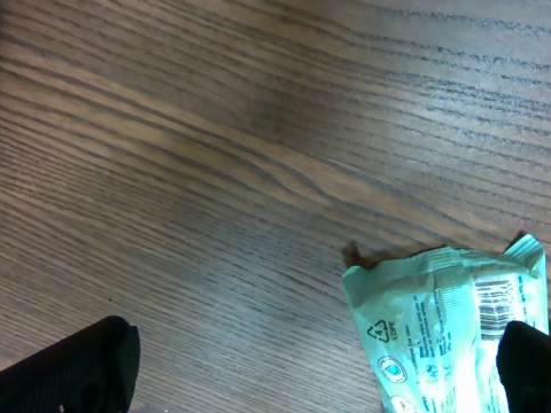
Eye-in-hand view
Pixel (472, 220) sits 5.9 inches from the camera.
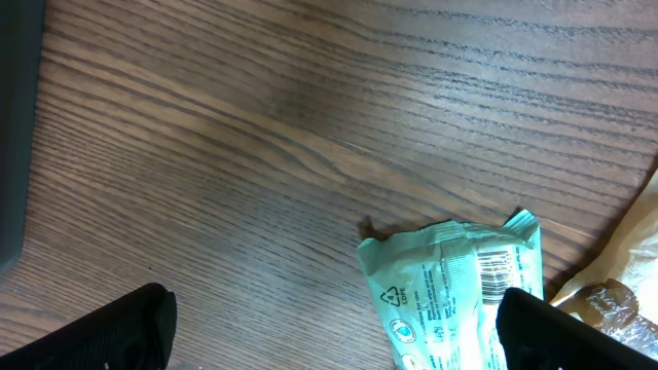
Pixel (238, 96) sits 6.1 inches from the camera.
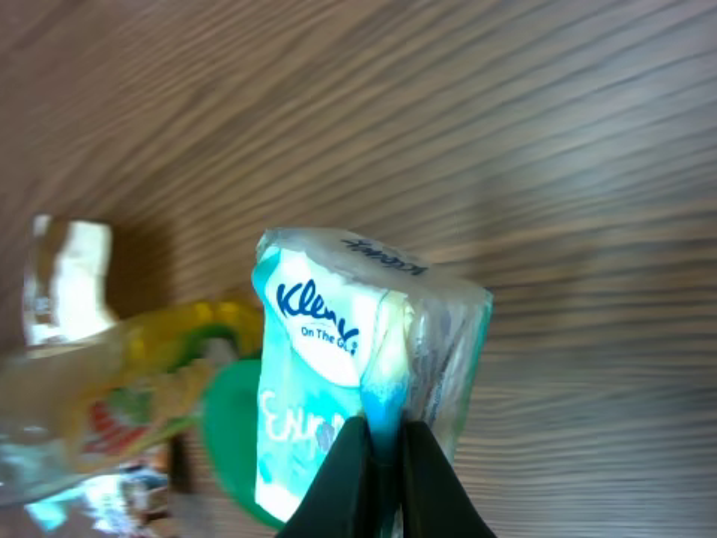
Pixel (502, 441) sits 8.6 inches from the camera.
